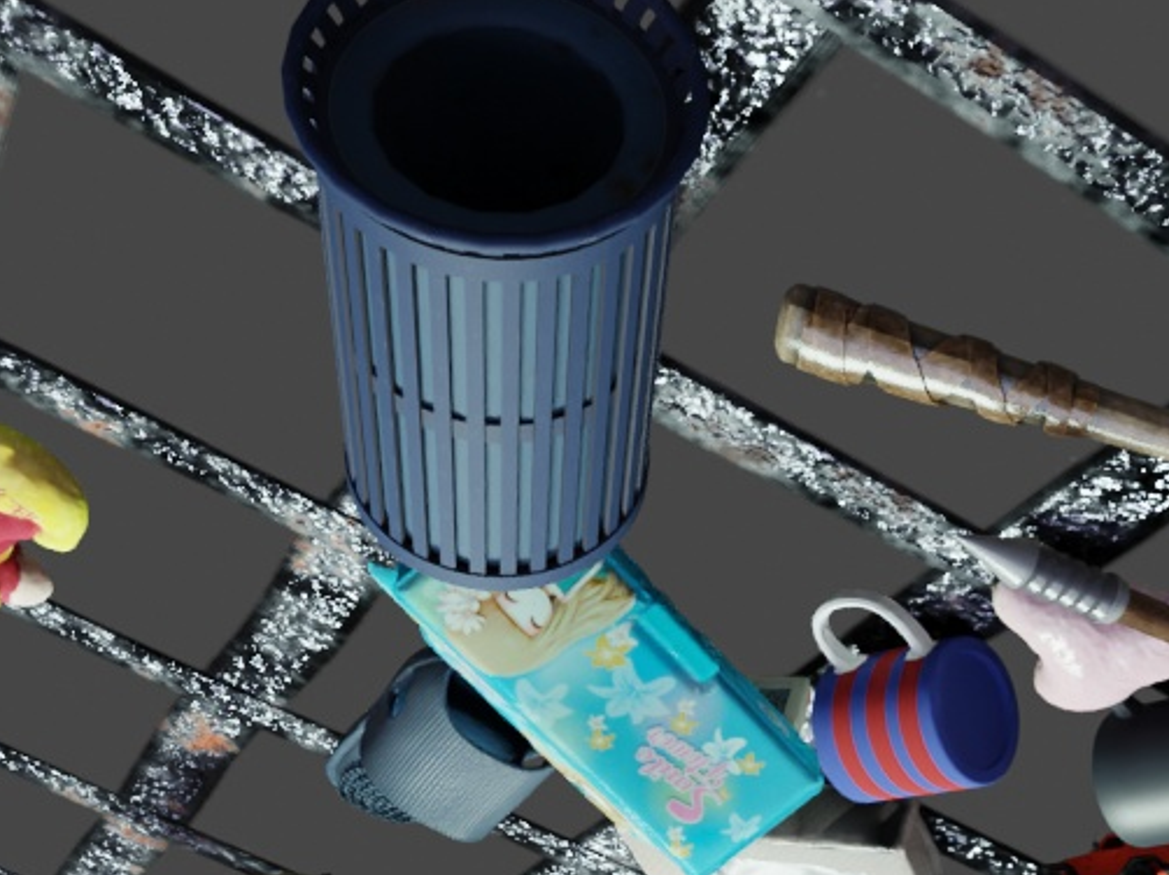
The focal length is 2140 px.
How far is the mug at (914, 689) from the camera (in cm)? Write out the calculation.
Edges: (803, 729), (1019, 729)
True size ≈ 10.7 cm
Size in pixels = 1019 - 803 = 216 px
Distance = focal length * true size / size in pixels = 2140 * 10.7 / 216 = 106.0 cm
